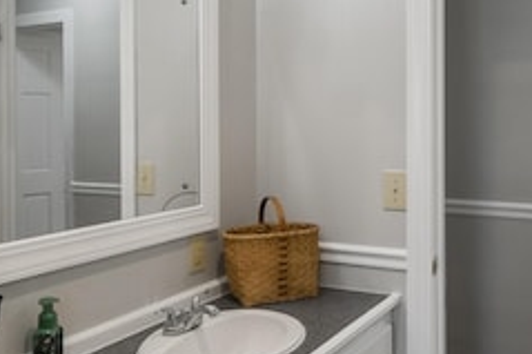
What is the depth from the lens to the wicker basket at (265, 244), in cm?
206.2
